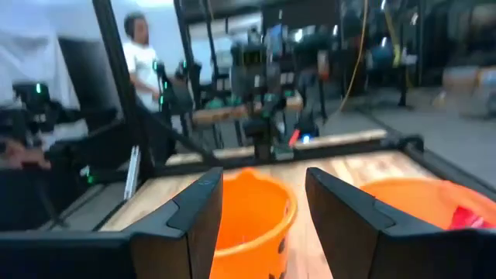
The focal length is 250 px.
> What is the two-direction offset between the gripper axis and the red packet? A rough figure will do.
right by 24 cm; down by 13 cm
> How much does the wrist need to advance for the fingertips to be even with the red packet? A rough figure will do.
approximately 14 cm
